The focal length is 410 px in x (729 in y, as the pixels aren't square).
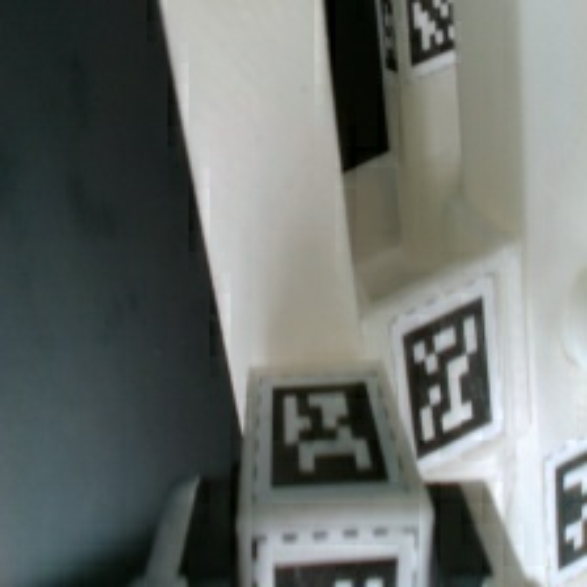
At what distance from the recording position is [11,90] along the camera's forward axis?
170 mm

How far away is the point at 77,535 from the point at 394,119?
0.189 m

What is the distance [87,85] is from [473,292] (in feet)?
0.510

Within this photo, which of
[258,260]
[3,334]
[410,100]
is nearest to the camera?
[258,260]

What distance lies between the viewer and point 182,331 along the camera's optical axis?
0.635 ft

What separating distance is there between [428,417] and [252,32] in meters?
0.068

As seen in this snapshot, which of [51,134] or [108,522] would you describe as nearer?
[51,134]

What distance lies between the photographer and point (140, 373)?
195 millimetres

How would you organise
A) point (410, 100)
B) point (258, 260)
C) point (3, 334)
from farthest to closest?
1. point (3, 334)
2. point (410, 100)
3. point (258, 260)

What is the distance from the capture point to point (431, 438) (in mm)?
108

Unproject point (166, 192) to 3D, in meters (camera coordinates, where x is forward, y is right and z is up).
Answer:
(0.183, -0.058, 0.024)

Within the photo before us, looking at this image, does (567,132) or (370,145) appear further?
(370,145)

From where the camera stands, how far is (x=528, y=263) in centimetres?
10.2

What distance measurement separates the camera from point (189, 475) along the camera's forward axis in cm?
20.6

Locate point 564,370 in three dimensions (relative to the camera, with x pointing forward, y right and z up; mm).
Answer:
(108, 69, -12)

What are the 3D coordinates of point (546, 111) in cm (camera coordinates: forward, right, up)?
(9.5, 5.7, 2.3)

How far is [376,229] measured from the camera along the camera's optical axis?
195 mm

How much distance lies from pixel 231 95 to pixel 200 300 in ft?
0.372

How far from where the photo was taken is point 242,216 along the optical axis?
91mm

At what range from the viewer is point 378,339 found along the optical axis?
102 mm

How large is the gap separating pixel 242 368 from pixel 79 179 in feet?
0.395

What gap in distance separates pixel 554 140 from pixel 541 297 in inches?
0.86

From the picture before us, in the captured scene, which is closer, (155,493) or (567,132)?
(567,132)
